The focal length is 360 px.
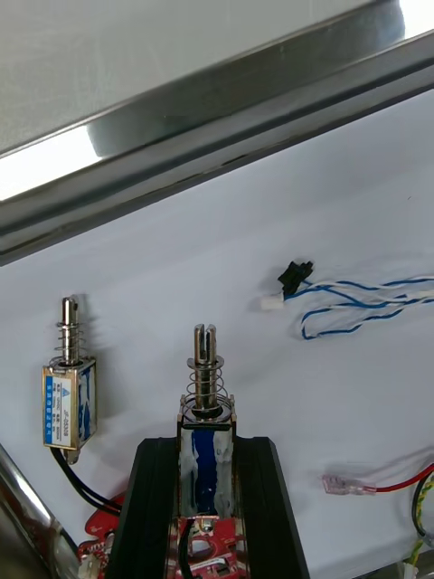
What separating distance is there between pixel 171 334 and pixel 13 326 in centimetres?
5.9

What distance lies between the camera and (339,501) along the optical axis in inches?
6.62

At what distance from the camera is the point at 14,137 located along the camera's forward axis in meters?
0.117

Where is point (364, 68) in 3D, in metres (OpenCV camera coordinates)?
(0.042, -0.056, 0.093)

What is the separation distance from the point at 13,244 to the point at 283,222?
0.095 m

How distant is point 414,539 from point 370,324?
0.413 ft

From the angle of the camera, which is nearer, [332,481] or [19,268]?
[19,268]

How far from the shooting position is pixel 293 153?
0.123 metres

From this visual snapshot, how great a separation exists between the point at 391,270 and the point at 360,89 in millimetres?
67

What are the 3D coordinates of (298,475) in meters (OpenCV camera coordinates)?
(0.041, 0.089, 0.161)

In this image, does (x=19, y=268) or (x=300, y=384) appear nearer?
(x=19, y=268)

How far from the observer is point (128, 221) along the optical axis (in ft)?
0.409

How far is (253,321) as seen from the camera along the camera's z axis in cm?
13.9

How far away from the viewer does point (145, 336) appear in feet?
0.449

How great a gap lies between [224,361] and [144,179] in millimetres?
76

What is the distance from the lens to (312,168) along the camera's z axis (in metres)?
0.125

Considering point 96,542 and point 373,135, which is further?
point 96,542

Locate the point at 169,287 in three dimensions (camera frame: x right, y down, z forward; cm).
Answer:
(-1.4, 0.2, 13.2)

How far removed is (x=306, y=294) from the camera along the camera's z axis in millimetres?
137

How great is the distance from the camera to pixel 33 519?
0.494 ft
